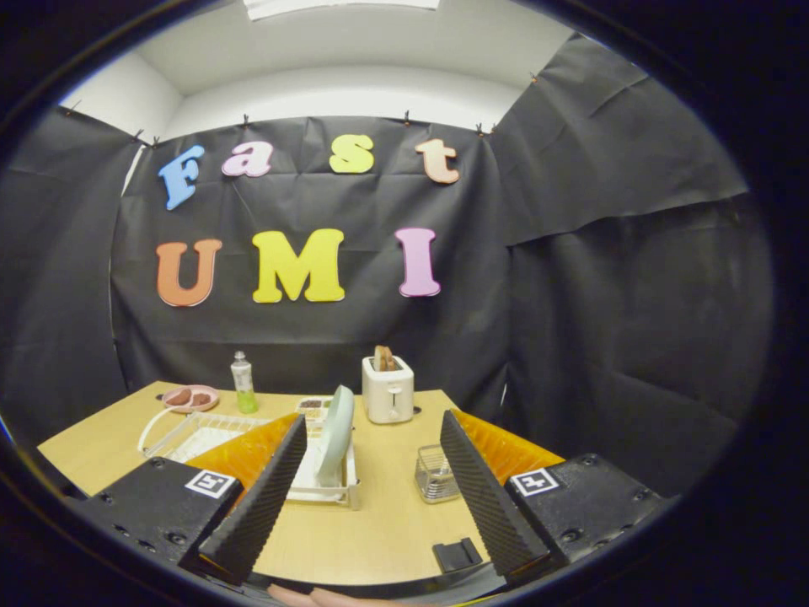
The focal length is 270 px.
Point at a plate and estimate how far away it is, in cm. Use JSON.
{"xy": [197, 389], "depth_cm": 76.7}
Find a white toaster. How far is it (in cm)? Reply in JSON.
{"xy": [385, 384], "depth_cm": 66.7}
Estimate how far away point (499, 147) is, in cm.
95.5
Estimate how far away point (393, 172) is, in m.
1.02
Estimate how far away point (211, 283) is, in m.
0.90
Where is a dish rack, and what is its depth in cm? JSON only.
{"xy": [205, 431], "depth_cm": 50.8}
